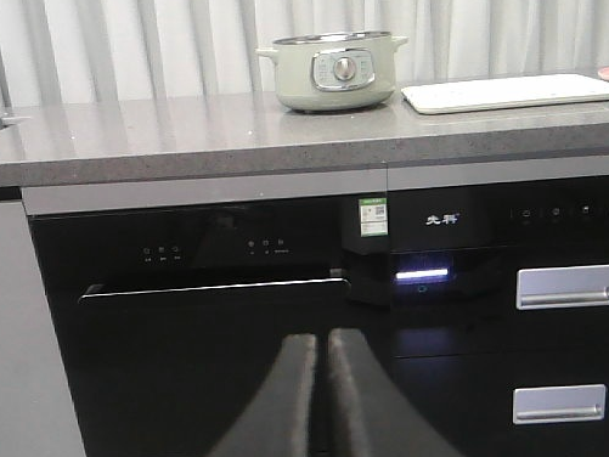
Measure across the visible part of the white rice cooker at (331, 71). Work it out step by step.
True size ~ 23.1 cm
Opposite edges: (275, 74), (394, 68)
Size in pixels = sqrt((394 - 275)**2 + (74 - 68)**2) = 119 px
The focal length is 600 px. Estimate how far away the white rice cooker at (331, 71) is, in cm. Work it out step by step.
Depth = focal length * true size / size in pixels = 600 * 23.1 / 119 = 116.5 cm
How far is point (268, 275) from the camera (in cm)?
102.1
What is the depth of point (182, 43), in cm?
151.5
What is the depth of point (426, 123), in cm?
101.0
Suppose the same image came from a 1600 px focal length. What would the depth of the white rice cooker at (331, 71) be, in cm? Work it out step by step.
Depth = focal length * true size / size in pixels = 1600 * 23.1 / 119 = 310.6 cm
